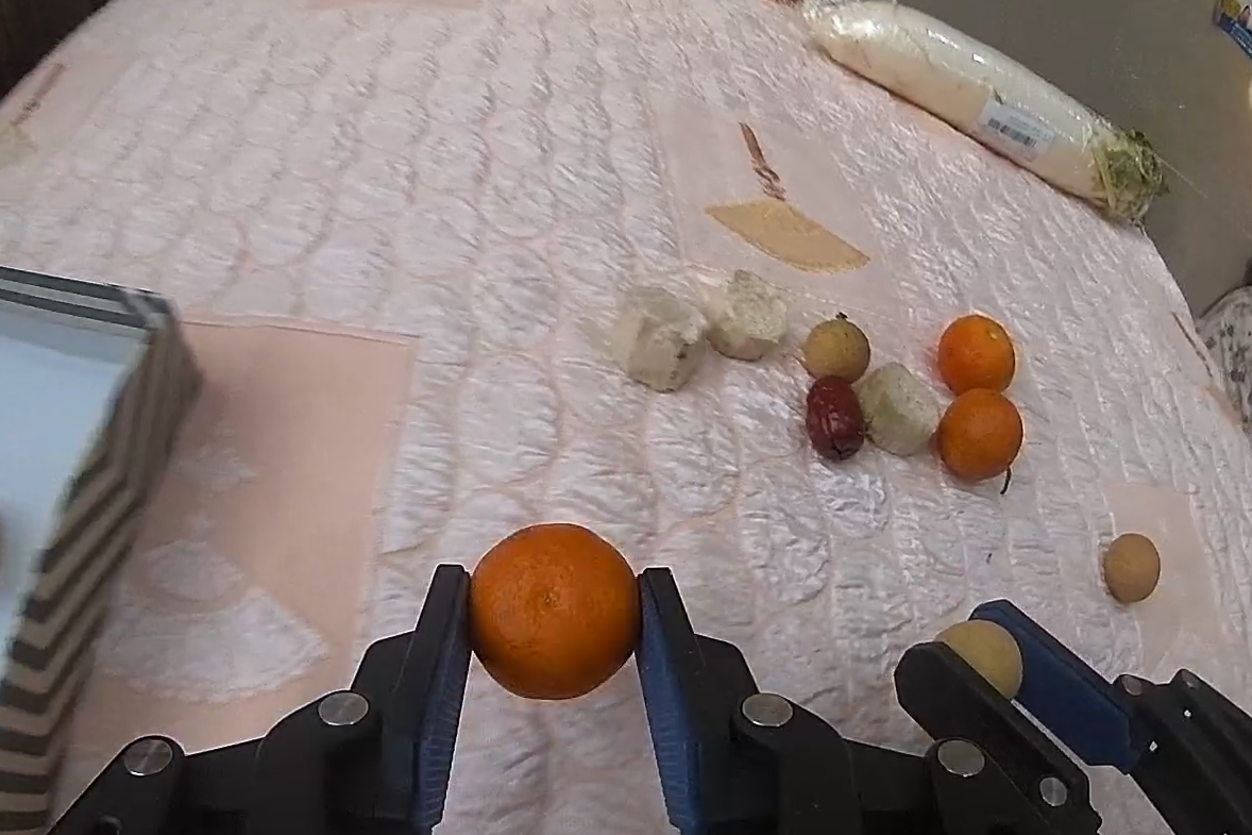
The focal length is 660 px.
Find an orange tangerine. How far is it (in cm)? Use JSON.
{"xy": [552, 627], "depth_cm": 10.7}
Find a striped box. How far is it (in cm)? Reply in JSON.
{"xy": [117, 471], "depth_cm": 13.4}
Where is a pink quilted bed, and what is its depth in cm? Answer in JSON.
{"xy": [400, 163], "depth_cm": 23.8}
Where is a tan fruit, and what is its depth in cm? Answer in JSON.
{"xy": [836, 347], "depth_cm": 20.1}
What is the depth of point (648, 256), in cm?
23.1
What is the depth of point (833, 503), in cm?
19.0
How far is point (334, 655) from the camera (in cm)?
14.5
